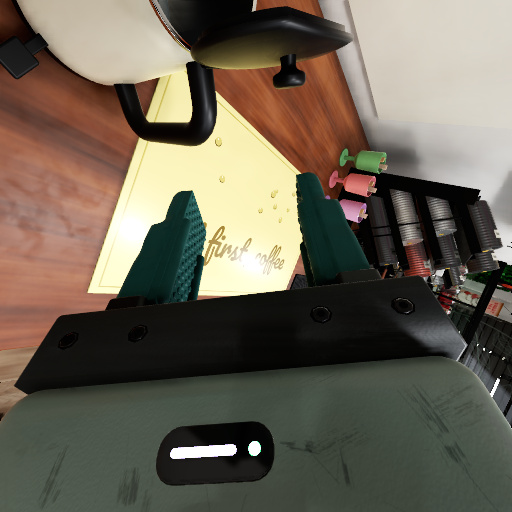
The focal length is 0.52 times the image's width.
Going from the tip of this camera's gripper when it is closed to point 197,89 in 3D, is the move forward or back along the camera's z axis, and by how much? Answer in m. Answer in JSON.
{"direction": "forward", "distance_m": 0.096}

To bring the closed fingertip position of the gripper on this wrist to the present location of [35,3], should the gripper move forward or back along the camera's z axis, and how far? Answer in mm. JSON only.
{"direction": "forward", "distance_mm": 94}

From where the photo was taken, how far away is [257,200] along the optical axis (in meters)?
0.667

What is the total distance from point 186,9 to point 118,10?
0.149 meters

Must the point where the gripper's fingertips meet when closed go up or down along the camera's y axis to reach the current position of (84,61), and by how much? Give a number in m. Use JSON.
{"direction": "up", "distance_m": 0.169}

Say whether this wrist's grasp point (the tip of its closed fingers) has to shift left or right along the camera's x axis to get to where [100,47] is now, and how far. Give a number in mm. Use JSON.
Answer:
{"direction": "left", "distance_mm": 136}

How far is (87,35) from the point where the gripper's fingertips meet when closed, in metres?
0.238

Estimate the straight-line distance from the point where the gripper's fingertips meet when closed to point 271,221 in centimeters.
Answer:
60.2

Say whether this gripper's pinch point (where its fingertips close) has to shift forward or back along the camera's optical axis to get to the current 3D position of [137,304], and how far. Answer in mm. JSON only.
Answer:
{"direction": "back", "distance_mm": 66}

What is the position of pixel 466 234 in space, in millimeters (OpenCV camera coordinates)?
(633, -65, 829)

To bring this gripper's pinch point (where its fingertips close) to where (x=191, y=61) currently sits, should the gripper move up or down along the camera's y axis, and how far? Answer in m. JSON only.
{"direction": "up", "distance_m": 0.140}

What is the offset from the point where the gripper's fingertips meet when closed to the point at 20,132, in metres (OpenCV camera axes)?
(-0.255, -0.108, 0.153)

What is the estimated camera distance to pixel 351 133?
95.3 centimetres

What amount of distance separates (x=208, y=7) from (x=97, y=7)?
0.417 ft

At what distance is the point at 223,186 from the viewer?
56.4cm

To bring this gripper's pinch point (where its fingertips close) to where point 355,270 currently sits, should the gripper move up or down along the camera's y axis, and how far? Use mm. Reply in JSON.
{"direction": "down", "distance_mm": 32}

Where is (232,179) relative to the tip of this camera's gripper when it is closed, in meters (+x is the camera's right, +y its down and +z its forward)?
(-0.045, -0.132, 0.426)

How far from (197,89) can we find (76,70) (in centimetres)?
16.6

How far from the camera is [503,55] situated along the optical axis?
545 millimetres

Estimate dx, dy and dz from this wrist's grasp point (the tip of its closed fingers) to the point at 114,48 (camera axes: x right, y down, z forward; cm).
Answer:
(-12.0, -15.5, 9.2)
